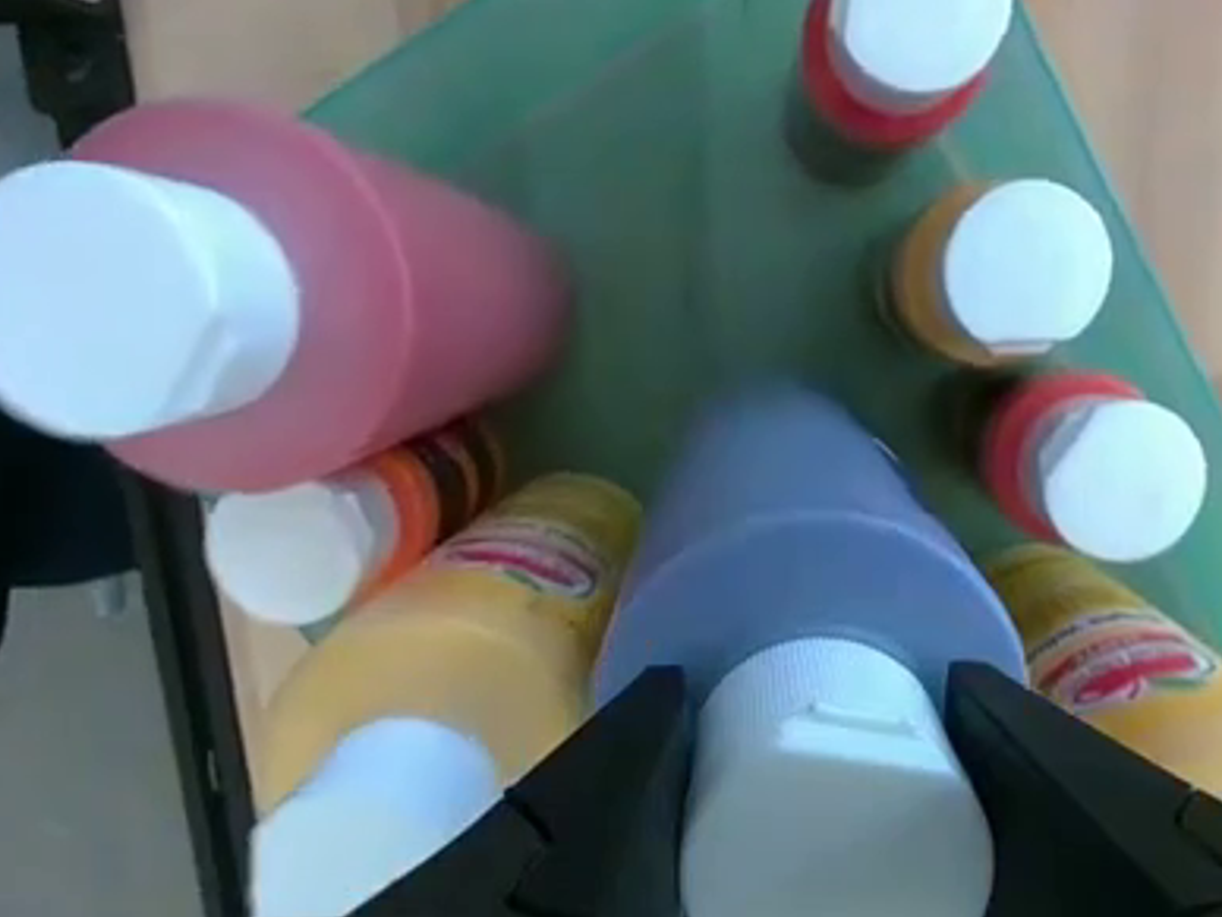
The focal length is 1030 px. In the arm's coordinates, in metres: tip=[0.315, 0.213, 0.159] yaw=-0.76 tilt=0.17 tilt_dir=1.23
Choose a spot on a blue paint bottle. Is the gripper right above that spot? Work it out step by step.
Blue paint bottle: pixel (795, 584)
Where the gripper would land: (840, 715)
Gap right in the image ≈ -0.005 m
Gap up in the image ≈ 0.013 m
Image right, in the arm's axes = (cos(yaw), sin(yaw)) = (cos(-0.76), sin(-0.76)) = (0.725, -0.689)
Image up, in the arm's axes = (-sin(yaw), cos(yaw)) = (0.689, 0.725)
Move = gap right · image right + gap up · image up = -0.005 · (0.725, -0.689) + 0.013 · (0.689, 0.725) = (0.005, 0.013) m
New position = tip + move = (0.315, 0.213) + (0.005, 0.013) = (0.320, 0.226) m
Distance to move = √(0.005² + 0.013²) = 0.014 m
Lined up (within 0.02 m)? 0.014 < 0.02, so yes
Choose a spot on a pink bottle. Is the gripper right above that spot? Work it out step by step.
Pink bottle: pixel (278, 285)
Where the gripper would land: (840, 715)
Gap right in the image ≈ -0.065 m
Gap up in the image ≈ 0.044 m
Image right, in the arm's axes = (cos(yaw), sin(yaw)) = (cos(-0.76), sin(-0.76)) = (0.725, -0.689)
Image up, in the arm's axes = (-sin(yaw), cos(yaw)) = (0.689, 0.725)
Move = gap right · image right + gap up · image up = -0.065 · (0.725, -0.689) + 0.044 · (0.689, 0.725) = (-0.017, 0.077) m
New position = tip + move = (0.315, 0.213) + (-0.017, 0.077) = (0.298, 0.290) m
Distance to move = √((-0.017)² + 0.077²) = 0.079 m
Lined up (within 0.02 m)? 0.079 ≥ 0.02, so no
